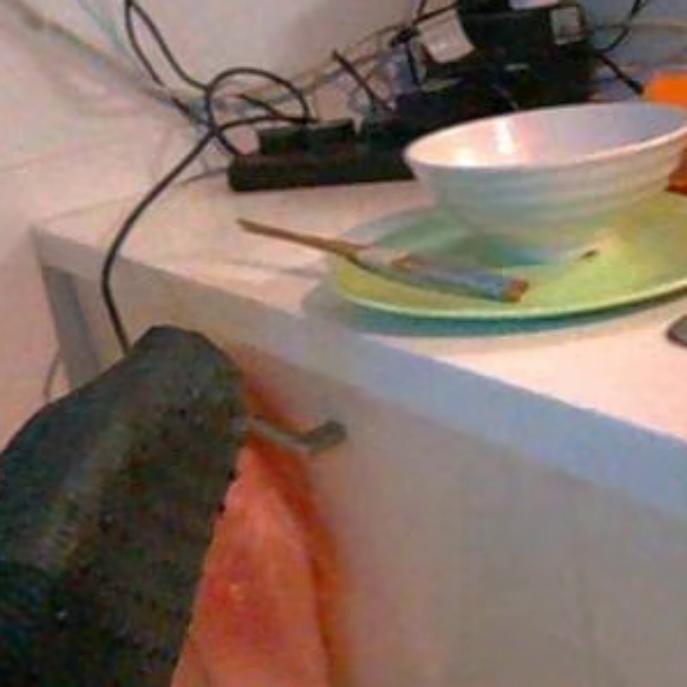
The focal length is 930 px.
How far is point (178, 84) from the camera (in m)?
0.902
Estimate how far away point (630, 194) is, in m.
0.470
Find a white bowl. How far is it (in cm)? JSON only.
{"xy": [542, 180], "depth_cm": 44.4}
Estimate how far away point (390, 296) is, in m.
0.478
